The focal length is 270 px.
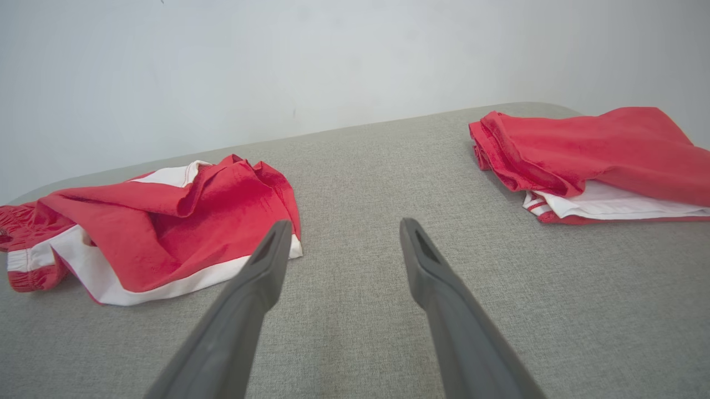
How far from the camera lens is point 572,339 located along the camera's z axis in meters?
0.15

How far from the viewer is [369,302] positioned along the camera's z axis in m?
0.19

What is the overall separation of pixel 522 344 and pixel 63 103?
933mm

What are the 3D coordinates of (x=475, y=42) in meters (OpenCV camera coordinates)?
(0.240, -0.359, 0.540)

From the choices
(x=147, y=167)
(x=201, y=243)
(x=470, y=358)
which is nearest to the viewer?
(x=470, y=358)

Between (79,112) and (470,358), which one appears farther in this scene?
(79,112)

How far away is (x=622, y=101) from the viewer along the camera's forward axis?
60.3cm

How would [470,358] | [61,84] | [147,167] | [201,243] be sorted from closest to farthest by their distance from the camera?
[470,358] → [201,243] → [147,167] → [61,84]

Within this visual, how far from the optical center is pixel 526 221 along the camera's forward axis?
0.720 feet

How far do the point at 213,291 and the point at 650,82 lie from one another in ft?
3.08

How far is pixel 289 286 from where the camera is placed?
0.20 m

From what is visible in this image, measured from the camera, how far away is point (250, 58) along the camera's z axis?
21.52 inches

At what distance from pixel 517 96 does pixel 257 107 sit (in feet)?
1.91

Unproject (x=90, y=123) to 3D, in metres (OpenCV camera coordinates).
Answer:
(-0.620, -0.224, 0.605)

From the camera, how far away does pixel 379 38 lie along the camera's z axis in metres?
0.53

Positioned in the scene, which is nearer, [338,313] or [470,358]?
[470,358]

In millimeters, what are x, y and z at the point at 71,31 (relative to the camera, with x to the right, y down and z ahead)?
(-570, -376, 499)

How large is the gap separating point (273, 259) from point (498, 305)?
5.99 inches

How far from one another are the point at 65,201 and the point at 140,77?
0.45 meters

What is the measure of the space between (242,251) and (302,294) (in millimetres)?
67

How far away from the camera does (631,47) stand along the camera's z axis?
21.26 inches

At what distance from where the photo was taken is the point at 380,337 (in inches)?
6.68
